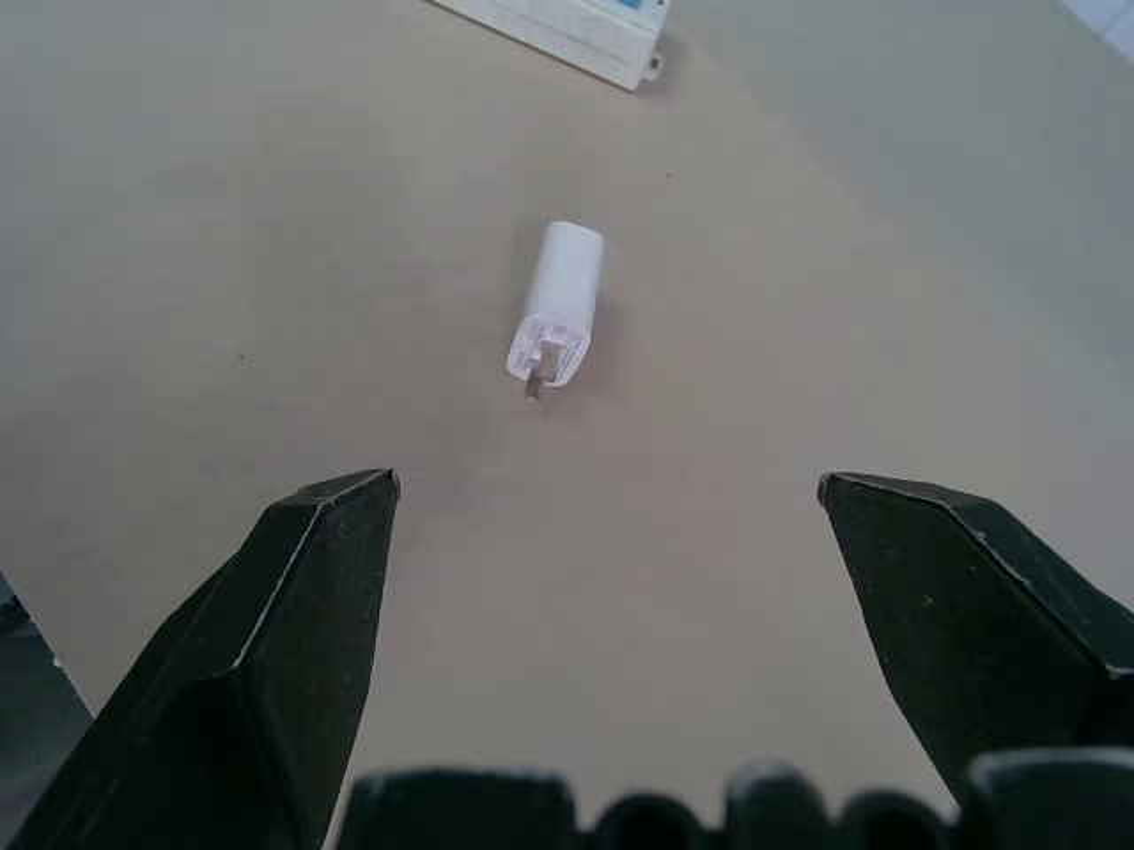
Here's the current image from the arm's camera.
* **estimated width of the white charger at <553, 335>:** 23 millimeters
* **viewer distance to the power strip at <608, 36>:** 339 millimeters
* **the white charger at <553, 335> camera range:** 235 millimeters
